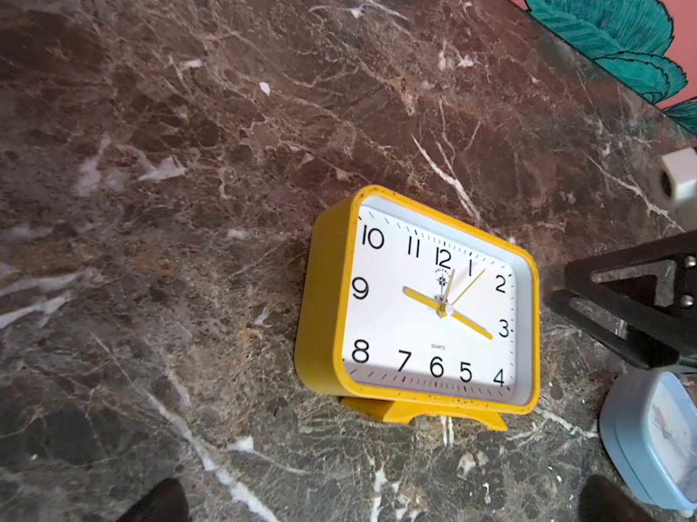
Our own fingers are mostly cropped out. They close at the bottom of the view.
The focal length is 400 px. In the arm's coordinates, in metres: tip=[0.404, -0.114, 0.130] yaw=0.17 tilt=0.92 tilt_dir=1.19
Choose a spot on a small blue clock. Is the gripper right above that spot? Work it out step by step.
Small blue clock: at (655, 436)
Going straight down, the gripper lands at: (240, 446)
Offset right in the picture ~ 0.324 m
Offset up in the picture ~ -0.012 m, ignoring height (the point only appears above the landing spot because of the viewpoint)
Picture right, in the arm's axes = (cos(yaw), sin(yaw)) = (cos(0.17), sin(0.17)) = (0.986, 0.169)
Picture up, in the arm's axes = (-sin(yaw), cos(yaw)) = (-0.169, 0.986)
Move = offset right * picture right + offset up * picture up = 0.324 * (0.986, 0.169) + (-0.012) * (-0.169, 0.986) = (0.321, 0.043) m
Target = tip + move = (0.404, -0.114) + (0.321, 0.043) = (0.725, -0.071) m
Distance to move = sqrt(0.321**2 + 0.043**2) = 0.324 m
Lined up (within 0.02 m)? 0.324 >= 0.02, so no
